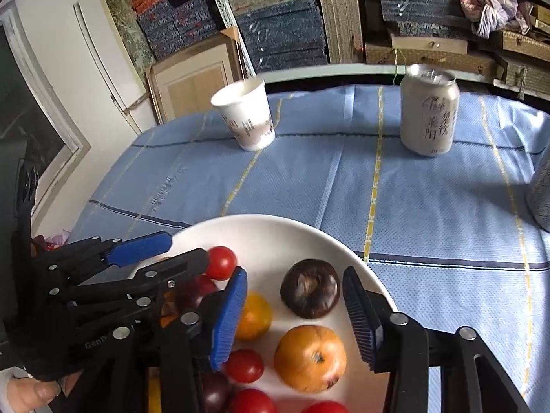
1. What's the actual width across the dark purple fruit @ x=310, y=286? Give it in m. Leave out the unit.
0.041
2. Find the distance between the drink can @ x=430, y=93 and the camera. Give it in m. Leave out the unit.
0.182
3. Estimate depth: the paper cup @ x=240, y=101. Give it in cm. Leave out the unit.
25.8
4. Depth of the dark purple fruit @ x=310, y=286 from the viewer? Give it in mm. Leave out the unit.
157
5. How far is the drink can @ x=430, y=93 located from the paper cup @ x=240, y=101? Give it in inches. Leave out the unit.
8.1
